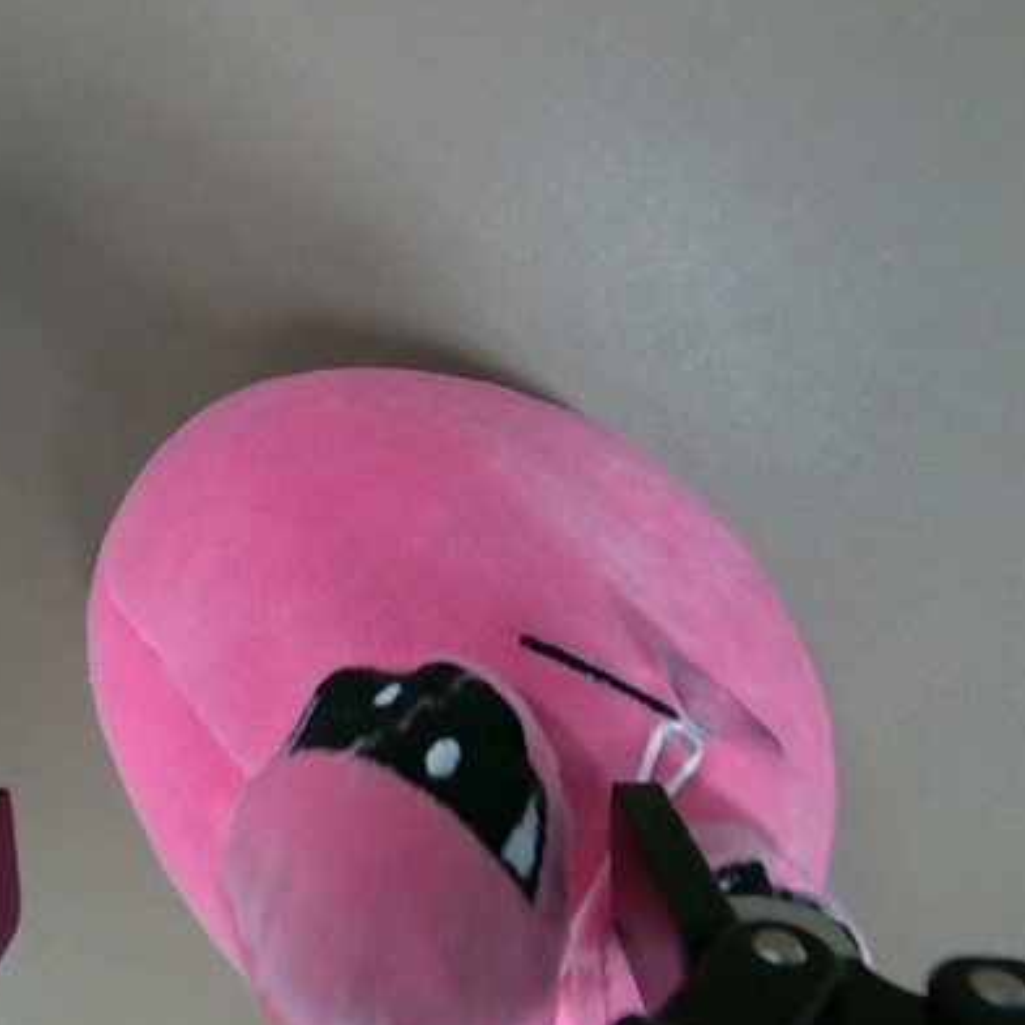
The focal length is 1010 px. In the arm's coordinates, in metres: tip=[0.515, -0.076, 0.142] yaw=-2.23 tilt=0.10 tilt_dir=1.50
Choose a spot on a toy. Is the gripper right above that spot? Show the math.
Toy: pixel (408, 614)
Spot straight below the gripper: (315, 804)
Offset right in the picture ≈ 0.014 m
Offset up in the picture ≈ 0.023 m
Picture right, in the arm's axes = (cos(yaw), sin(yaw)) = (cos(-2.23), sin(-2.23)) = (-0.612, -0.790)
Picture up, in the arm's axes = (-sin(yaw), cos(yaw)) = (0.790, -0.612)
Move = offset right × picture right + offset up × picture up = 0.014 × (-0.612, -0.790) + 0.023 × (0.790, -0.612) = (0.010, -0.025) m
New position = tip + move = (0.515, -0.076) + (0.010, -0.025) = (0.525, -0.101) m
Distance to move = √(0.010² + (-0.025)²) = 0.027 m
Lined up (within 0.02 m)? 0.027 ≥ 0.02, so no
